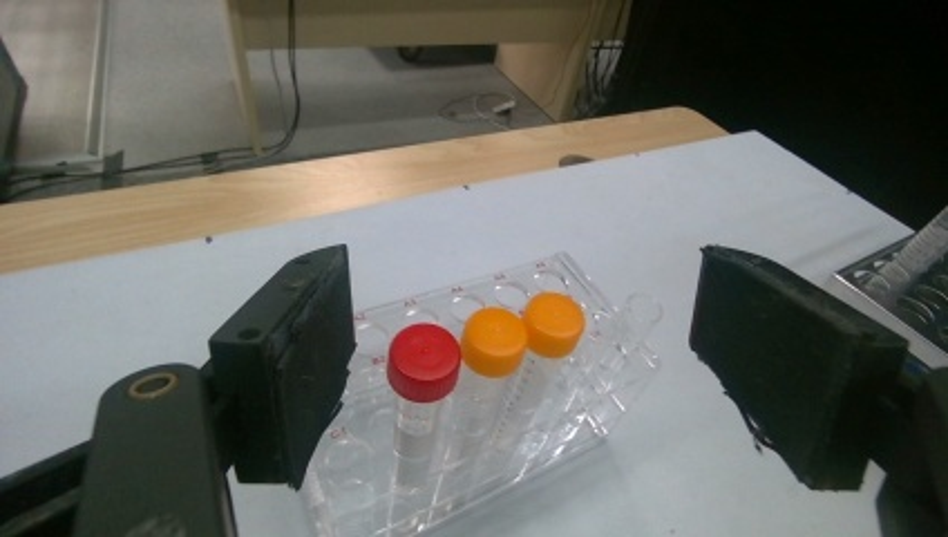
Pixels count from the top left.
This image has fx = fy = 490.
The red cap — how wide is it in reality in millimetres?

20 millimetres.

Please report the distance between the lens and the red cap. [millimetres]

136 millimetres.

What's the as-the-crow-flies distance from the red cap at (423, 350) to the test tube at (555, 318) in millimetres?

48 millimetres.

